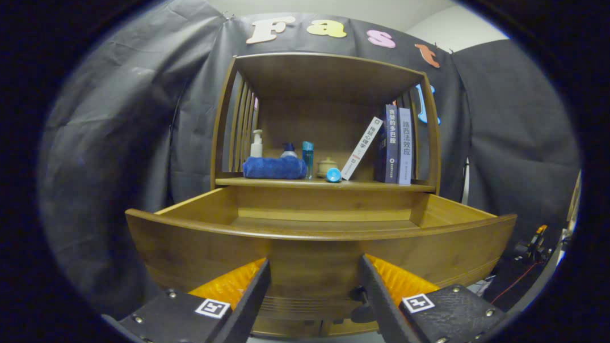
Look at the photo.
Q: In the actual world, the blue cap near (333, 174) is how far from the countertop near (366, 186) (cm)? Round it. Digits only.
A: 8
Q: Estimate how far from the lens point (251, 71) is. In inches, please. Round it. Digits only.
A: 19
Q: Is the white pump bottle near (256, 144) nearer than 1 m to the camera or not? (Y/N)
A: Y.
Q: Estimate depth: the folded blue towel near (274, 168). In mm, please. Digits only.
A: 482
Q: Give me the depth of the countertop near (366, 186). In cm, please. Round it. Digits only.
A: 39
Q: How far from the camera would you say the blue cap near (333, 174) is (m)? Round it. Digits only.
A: 0.41
